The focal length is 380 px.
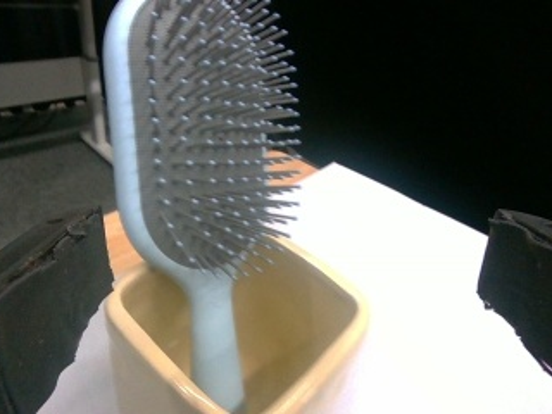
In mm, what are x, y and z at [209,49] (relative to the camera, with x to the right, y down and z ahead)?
(-22, -51, 120)

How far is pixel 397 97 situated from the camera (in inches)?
28.91

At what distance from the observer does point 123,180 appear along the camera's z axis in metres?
0.13

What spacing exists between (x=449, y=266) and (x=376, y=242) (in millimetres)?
69

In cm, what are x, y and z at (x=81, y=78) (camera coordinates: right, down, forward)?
(-79.7, -52.8, 149.6)

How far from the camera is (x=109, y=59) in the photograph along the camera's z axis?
119 mm

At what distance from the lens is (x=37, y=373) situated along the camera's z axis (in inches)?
2.46

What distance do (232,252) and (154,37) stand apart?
0.08m

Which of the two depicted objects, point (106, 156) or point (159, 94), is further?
point (106, 156)

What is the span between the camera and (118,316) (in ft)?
0.42

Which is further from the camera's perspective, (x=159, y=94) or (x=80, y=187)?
(x=80, y=187)

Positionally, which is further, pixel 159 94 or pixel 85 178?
pixel 85 178

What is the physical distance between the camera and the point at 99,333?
0.790 ft

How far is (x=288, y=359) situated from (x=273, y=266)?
5.7 cm

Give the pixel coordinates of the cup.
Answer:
(244, 345)

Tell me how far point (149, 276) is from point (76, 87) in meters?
1.64

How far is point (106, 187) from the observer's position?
143.2 cm

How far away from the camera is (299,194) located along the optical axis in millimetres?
422
